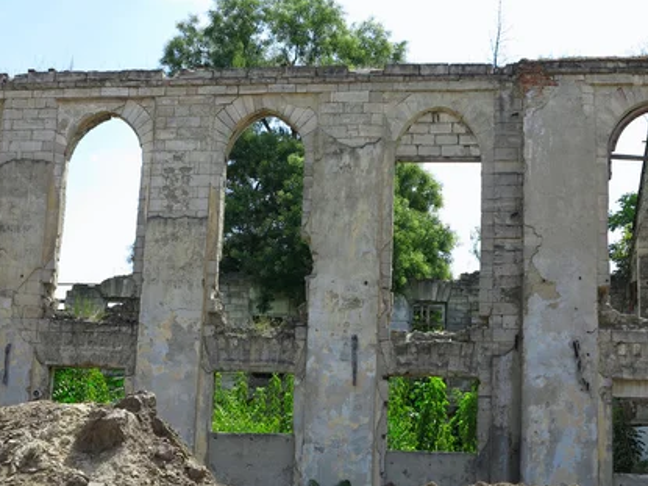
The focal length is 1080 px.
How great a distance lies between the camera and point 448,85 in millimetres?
15834

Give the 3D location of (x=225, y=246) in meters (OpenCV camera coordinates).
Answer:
(-2.35, 0.07, 25.82)

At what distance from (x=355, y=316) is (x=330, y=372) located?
85cm

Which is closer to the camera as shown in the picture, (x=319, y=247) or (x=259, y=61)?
(x=319, y=247)

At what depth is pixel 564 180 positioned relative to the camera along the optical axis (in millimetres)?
15118

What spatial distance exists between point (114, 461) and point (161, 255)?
7.25 m

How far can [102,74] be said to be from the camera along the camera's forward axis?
16551mm

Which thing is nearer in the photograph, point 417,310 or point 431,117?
point 431,117

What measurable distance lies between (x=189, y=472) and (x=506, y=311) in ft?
23.6

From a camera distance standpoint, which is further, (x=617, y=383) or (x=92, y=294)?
(x=92, y=294)

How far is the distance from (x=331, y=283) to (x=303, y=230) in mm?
871

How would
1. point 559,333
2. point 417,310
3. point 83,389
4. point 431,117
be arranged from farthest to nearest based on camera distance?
1. point 417,310
2. point 83,389
3. point 431,117
4. point 559,333

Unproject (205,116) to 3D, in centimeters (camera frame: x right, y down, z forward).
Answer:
(-178, -190, 1624)

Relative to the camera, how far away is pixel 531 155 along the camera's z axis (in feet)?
50.1

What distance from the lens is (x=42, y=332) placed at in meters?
15.7

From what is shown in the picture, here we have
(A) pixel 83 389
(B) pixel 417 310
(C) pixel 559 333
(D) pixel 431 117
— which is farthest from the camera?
(B) pixel 417 310

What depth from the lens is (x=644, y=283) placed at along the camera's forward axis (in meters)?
19.8

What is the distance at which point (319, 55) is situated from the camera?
2866cm

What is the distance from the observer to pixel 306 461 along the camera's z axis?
576 inches

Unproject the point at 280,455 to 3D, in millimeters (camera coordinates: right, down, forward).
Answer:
(-607, 2948, 15008)

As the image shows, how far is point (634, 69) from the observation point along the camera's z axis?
15.5m

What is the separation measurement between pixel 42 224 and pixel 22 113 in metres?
1.89

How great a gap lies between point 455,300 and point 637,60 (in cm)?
1006
